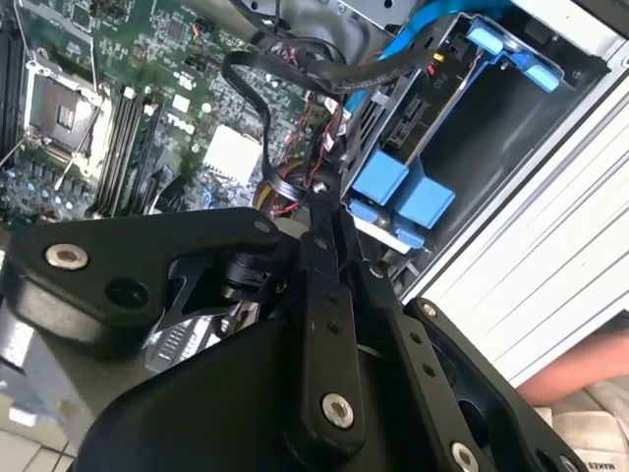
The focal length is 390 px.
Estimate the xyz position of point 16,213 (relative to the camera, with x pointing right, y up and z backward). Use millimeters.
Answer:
(-334, 23, -433)

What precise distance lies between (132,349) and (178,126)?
0.325 meters

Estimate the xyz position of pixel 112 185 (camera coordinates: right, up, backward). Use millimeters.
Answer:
(-202, 49, -389)

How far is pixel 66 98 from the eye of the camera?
0.356 meters

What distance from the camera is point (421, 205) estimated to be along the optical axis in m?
0.221

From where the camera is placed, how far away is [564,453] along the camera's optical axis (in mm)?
80

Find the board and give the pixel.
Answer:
(247,74)

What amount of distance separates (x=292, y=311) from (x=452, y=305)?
0.394m

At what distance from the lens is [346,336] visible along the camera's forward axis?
0.083 meters

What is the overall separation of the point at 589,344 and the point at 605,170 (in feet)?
1.011

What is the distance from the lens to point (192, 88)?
339 millimetres

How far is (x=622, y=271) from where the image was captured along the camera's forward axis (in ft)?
1.295

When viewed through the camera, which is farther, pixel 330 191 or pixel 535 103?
pixel 535 103

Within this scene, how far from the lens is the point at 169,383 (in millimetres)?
64

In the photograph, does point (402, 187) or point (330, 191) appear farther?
point (402, 187)

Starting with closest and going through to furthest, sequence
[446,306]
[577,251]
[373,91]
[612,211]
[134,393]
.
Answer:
[134,393] → [373,91] → [612,211] → [577,251] → [446,306]

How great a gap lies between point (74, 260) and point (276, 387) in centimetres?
4.4

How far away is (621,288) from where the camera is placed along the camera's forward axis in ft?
1.333
